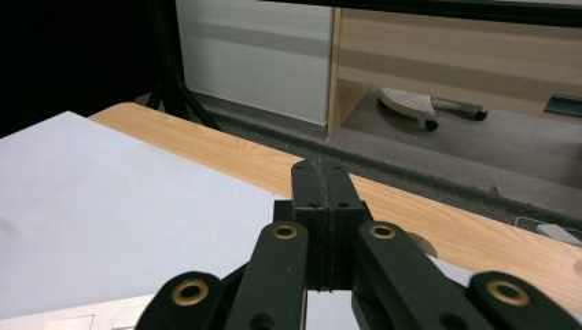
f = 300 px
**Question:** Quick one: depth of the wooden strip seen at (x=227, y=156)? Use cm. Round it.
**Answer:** 42 cm

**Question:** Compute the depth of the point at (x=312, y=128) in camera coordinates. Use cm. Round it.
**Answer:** 154 cm

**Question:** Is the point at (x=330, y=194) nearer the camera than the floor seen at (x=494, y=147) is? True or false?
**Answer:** True

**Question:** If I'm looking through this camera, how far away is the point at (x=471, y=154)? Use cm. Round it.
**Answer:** 142 cm

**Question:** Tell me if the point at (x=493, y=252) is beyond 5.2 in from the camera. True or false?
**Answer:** True

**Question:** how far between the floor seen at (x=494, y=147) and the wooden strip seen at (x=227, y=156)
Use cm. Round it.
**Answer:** 152 cm

